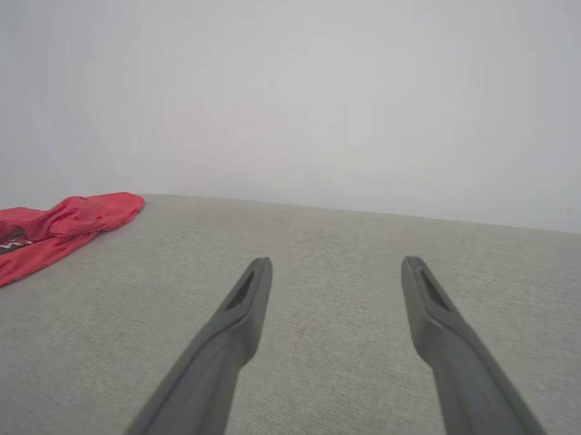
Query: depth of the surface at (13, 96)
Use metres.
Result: 0.899 metres
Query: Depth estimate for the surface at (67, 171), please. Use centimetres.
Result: 97.6 centimetres
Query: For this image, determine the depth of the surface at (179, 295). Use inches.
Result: 13.6 inches
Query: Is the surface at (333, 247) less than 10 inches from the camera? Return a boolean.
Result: false
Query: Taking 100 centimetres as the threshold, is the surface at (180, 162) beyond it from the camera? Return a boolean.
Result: false
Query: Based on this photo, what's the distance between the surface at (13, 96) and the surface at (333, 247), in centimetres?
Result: 100.5 centimetres
